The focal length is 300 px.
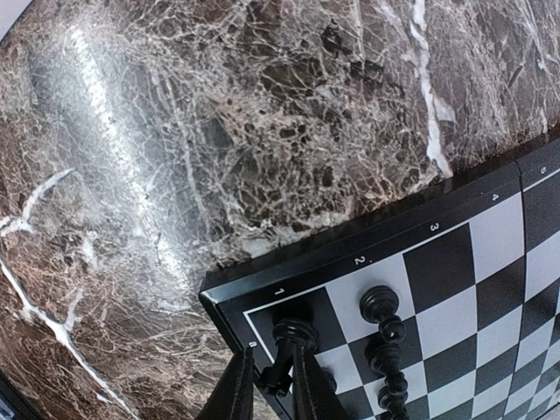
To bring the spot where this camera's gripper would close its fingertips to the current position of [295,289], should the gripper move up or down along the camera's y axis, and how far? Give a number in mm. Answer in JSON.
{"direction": "up", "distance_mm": 23}

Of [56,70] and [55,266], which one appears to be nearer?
[56,70]

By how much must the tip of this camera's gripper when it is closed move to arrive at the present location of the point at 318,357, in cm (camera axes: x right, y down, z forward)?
(2.0, 1.1, 2.4)

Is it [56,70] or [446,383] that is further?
[446,383]

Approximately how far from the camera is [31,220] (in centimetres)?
11.7

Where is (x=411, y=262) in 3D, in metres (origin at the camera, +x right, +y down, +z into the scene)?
(0.054, 0.020, 0.105)

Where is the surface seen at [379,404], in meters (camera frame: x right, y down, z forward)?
(0.054, 0.097, 0.122)

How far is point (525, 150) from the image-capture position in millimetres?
100

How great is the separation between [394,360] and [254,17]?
14.8 centimetres

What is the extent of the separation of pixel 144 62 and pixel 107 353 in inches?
5.88

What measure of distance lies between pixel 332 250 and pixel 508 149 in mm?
100

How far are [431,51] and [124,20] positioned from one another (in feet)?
0.408

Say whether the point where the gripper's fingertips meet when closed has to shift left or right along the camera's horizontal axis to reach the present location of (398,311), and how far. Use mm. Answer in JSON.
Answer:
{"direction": "right", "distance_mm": 52}

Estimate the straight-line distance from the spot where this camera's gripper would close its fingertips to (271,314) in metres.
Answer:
0.021

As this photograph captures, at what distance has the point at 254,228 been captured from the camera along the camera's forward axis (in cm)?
11.8

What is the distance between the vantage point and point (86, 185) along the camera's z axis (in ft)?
0.369

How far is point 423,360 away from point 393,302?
0.048m

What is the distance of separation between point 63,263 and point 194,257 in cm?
7.2

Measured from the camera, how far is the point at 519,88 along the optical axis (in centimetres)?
10.0

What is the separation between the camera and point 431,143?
4.29 inches

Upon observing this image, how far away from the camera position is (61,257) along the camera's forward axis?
122 millimetres

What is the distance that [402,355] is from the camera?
0.119 metres

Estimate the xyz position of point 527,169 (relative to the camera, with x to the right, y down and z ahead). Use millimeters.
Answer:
(109, -18, 95)

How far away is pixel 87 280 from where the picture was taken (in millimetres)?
125
